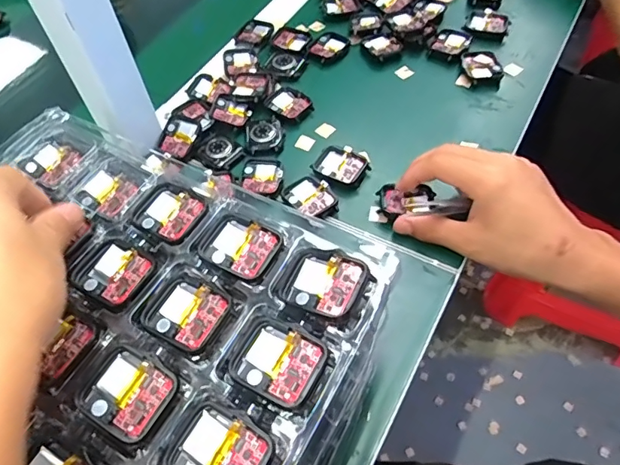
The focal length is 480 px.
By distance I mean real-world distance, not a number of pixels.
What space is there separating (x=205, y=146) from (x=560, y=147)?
51.5 centimetres

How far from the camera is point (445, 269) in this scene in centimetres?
37.4

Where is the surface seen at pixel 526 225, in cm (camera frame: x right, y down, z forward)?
(15.0, -0.5, 34.3)

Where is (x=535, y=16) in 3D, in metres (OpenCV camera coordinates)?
(0.252, -0.243, 0.554)

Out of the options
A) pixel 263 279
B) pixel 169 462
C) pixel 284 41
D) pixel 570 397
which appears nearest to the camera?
pixel 169 462

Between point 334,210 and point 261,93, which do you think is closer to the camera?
point 334,210

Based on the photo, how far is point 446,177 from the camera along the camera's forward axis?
36.3 cm

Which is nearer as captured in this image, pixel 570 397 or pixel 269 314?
pixel 269 314

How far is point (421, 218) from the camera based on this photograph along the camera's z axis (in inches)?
14.67

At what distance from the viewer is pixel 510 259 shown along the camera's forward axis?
0.353 metres

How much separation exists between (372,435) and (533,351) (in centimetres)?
89.3

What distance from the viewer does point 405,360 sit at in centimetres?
33.4

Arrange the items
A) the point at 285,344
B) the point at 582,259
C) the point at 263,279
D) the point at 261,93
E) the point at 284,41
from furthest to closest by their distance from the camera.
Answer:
the point at 284,41 → the point at 261,93 → the point at 582,259 → the point at 263,279 → the point at 285,344

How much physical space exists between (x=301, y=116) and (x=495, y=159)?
19.5 cm

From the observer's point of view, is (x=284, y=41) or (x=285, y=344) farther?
(x=284, y=41)

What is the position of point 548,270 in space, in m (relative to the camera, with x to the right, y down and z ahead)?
(0.168, 0.027, 0.350)

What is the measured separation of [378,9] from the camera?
22.28 inches

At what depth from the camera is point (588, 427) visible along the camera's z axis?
98.0 cm

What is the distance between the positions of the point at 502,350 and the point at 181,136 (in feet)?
2.899

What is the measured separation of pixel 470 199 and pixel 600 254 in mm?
94

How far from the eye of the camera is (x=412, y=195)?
409 mm

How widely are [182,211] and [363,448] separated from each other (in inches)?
7.35

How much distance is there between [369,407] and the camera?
1.031 feet
